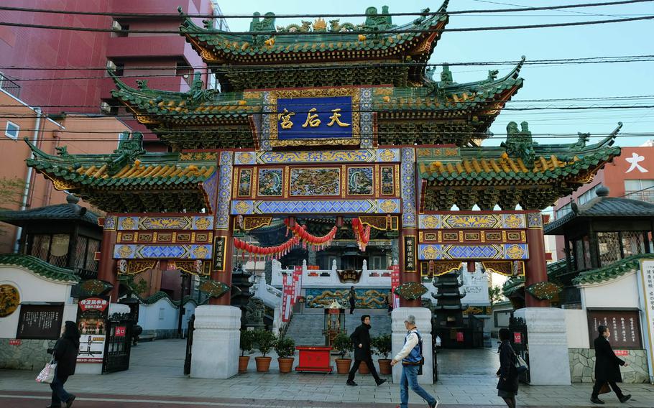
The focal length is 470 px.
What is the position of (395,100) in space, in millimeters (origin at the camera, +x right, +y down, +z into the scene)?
(2044, -3093, 14023)

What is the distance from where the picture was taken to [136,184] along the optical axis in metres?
13.5

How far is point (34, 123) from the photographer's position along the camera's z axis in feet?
72.2

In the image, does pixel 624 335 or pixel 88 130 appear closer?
pixel 624 335

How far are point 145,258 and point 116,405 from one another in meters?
5.51

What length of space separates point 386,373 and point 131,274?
821 centimetres

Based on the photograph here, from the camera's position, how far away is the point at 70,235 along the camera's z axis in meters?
17.9

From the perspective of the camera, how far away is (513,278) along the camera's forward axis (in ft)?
67.3

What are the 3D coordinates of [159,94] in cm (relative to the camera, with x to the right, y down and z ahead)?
(-542, -354, 1520)

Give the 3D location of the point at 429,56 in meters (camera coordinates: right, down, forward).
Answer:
(3.21, -4.63, 14.75)

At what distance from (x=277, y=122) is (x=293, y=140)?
2.67 feet

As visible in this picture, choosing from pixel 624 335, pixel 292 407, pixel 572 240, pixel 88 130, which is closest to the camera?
pixel 292 407

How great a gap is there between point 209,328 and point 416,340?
6954 millimetres

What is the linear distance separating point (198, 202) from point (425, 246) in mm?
6841

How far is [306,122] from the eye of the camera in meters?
14.3

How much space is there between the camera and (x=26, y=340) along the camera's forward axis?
13.9 m

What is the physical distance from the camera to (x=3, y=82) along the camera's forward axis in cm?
2459

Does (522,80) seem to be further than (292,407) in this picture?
Yes

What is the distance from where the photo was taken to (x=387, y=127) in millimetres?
14211

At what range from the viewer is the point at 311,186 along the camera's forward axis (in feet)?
45.7

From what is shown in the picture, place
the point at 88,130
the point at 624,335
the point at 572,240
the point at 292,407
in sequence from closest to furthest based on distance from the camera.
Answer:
the point at 292,407, the point at 624,335, the point at 572,240, the point at 88,130

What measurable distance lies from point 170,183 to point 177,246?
6.37 ft
